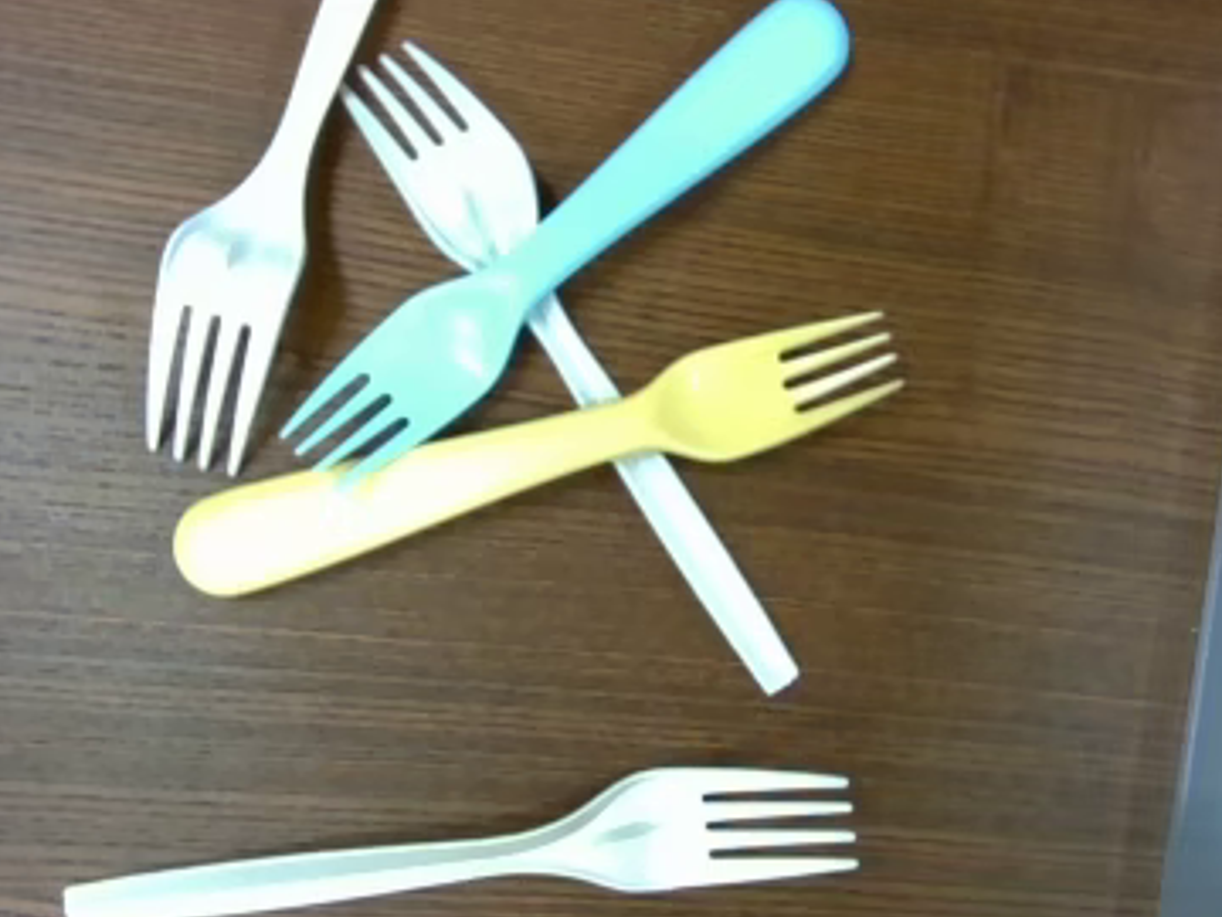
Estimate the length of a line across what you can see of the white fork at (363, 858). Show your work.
Real span ≈ 16.9 cm
Opposite edges: (70, 887), (847, 812)
Apparent span = √((847 - 70)² + (887 - 812)²) = 781 px
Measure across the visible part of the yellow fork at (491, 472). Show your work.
Real span ≈ 16.3 cm
Opposite edges: (182, 564), (891, 354)
Apparent span = √((891 - 182)² + (564 - 354)²) = 739 px
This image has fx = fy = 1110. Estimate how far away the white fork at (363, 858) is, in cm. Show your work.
Depth = focal length · real span / apparent span = 1110 · 16.9 / 781 = 24.0 cm
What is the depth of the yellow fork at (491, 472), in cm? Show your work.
Depth = focal length · real span / apparent span = 1110 · 16.3 / 739 = 24.5 cm
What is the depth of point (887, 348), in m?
0.254
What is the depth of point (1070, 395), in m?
0.258
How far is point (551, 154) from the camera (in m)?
0.248
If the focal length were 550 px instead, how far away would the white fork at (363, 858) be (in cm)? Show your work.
Depth = focal length · real span / apparent span = 550 · 16.9 / 781 = 11.9 cm
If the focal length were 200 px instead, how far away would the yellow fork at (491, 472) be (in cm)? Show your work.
Depth = focal length · real span / apparent span = 200 · 16.3 / 739 = 4.4 cm
